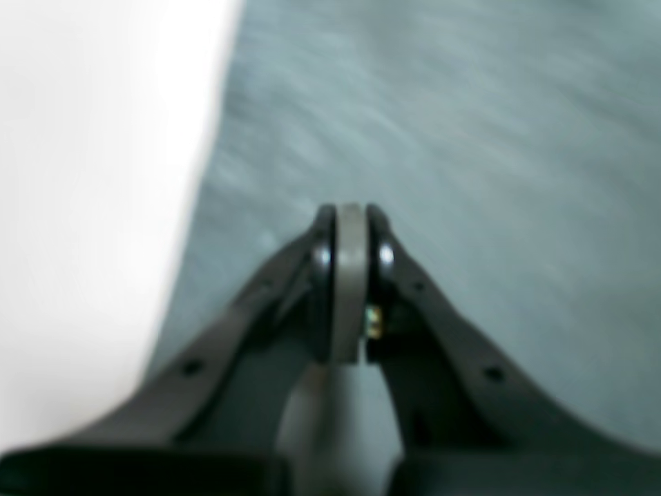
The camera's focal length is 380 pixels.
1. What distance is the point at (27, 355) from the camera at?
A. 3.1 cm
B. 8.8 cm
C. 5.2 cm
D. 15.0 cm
D
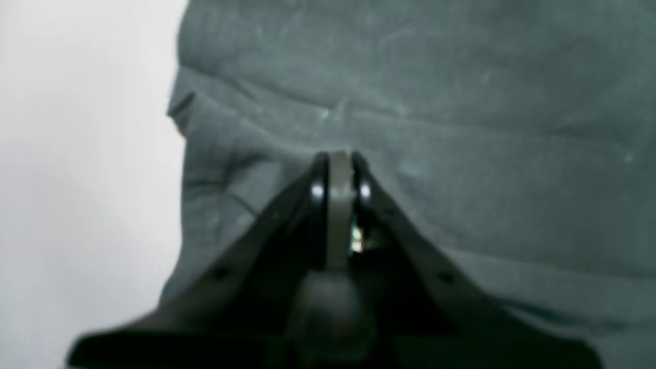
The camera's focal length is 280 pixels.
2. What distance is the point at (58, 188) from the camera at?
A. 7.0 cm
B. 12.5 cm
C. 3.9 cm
B
